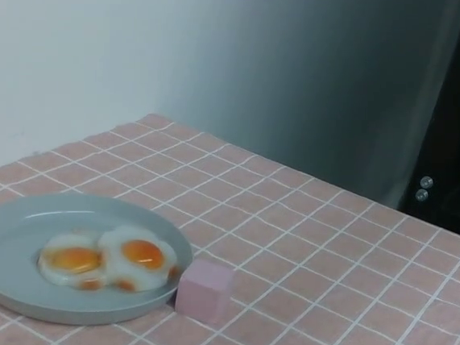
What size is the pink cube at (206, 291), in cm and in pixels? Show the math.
True size ≈ 4.1 cm
Endpoints: (179, 282), (228, 299)
Apparent size = √((228 − 179)² + (299 − 282)²) = 52 px
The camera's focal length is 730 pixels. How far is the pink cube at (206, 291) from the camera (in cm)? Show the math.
Distance from the camera = focal length × true size ÷ apparent size = 730 × 4.1 ÷ 52 = 57.6 cm
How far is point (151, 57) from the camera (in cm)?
90.4
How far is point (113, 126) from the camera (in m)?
0.909
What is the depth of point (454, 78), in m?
1.109
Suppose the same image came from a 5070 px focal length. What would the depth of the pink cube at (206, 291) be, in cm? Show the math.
Distance from the camera = focal length × true size ÷ apparent size = 5070 × 4.1 ÷ 52 = 399.8 cm
